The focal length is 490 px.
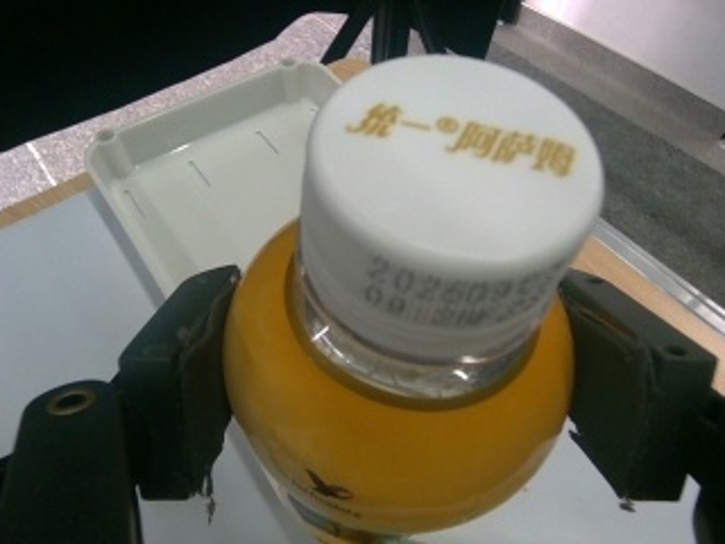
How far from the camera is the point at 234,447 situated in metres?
0.28

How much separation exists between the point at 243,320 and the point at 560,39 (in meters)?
1.81

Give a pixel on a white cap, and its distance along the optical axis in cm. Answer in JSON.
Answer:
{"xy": [451, 146], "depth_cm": 5.7}

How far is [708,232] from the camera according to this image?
1.22 m

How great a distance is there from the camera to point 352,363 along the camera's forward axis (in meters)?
0.07

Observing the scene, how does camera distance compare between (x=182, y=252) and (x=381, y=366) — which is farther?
(x=182, y=252)

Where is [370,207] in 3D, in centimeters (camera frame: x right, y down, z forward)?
(0.1, -0.7, 5.1)

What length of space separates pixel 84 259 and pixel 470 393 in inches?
13.67

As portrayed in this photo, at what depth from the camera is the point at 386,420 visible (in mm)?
69

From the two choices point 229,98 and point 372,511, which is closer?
point 372,511

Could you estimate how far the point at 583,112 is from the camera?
1.44m

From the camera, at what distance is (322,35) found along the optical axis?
160.6 cm

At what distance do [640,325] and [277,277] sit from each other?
5.8 cm

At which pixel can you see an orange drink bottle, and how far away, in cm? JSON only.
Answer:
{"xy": [402, 443], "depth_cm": 6.9}

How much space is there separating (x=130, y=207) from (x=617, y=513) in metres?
0.38

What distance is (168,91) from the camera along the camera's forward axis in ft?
4.26

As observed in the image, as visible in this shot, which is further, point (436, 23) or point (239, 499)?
point (436, 23)

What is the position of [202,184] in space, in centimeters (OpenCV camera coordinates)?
(-12.6, -6.9, 38.5)

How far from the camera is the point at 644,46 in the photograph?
1.42m
